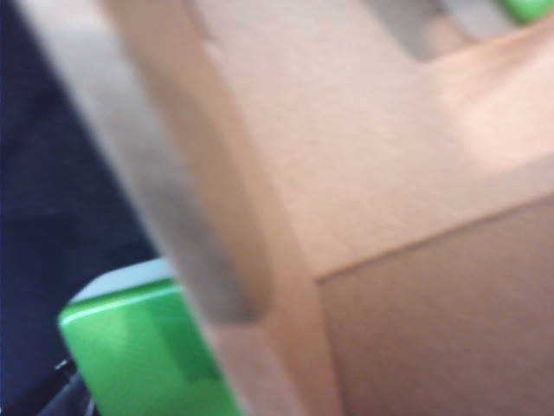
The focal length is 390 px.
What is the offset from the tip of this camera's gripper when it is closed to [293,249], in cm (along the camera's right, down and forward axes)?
(1.2, -2.8, 0.1)

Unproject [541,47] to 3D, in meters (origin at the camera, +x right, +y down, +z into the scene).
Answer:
(0.058, -0.036, 0.088)

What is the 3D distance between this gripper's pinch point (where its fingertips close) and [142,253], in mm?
38

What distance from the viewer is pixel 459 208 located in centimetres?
9.6

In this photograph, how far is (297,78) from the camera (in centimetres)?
8.9

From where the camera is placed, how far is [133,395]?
0.08m

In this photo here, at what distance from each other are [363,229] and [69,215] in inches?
2.86

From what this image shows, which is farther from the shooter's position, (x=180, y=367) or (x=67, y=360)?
(x=67, y=360)

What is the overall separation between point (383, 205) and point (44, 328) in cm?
9.4

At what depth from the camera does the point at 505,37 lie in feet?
0.29

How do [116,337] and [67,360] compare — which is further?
[67,360]

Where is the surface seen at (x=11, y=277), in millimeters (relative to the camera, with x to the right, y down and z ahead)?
(-70, 18, 101)

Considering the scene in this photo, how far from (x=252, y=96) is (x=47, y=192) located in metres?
0.06

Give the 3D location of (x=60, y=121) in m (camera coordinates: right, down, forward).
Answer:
(-0.052, -0.020, 0.092)

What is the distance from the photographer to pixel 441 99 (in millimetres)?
91

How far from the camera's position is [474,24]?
8.1 cm

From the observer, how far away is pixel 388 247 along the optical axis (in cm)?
9.8

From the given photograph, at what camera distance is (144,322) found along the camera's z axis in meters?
0.08

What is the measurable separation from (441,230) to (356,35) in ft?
0.17

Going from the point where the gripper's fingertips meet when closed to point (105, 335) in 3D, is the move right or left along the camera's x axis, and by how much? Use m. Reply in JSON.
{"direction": "left", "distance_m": 0.028}

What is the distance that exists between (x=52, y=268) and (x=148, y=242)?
2.6cm

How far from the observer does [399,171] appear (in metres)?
0.09

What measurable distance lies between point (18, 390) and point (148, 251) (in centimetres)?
5.7
